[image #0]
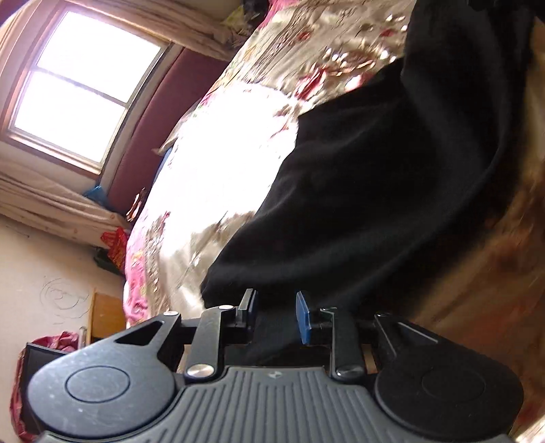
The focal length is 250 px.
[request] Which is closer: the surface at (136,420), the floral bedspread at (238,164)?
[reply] It looks like the surface at (136,420) is nearer.
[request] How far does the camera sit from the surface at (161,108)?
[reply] Roughly 168.9 cm from the viewpoint.
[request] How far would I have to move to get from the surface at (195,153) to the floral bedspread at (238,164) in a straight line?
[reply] Looks like 35.6 cm.
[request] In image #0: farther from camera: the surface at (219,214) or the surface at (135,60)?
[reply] The surface at (135,60), by depth.
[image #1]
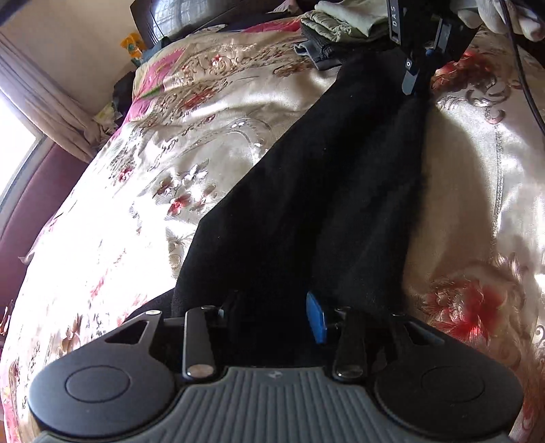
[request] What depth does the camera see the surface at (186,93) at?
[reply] Close to 58.8 cm.
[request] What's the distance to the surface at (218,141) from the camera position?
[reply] The camera is 35.0 cm from the surface at (218,141).
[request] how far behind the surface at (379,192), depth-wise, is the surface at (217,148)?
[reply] Something like 17.6 cm.
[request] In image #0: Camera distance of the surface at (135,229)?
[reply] Maybe 117.8 cm.
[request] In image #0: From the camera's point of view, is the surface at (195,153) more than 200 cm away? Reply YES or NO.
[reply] NO
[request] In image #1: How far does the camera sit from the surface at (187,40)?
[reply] Somewhere near 67.3 cm.
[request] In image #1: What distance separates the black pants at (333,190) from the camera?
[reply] It's about 18.1 cm away.
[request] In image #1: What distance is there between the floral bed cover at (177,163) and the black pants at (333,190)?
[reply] I get 29.6 cm.
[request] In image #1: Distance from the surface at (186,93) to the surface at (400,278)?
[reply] About 68.9 cm.
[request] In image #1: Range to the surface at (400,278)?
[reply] About 13.2 cm.
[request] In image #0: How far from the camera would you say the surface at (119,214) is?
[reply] Somewhere near 188.4 cm.
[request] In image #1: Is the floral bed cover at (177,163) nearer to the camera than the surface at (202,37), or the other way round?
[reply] It's the floral bed cover at (177,163).
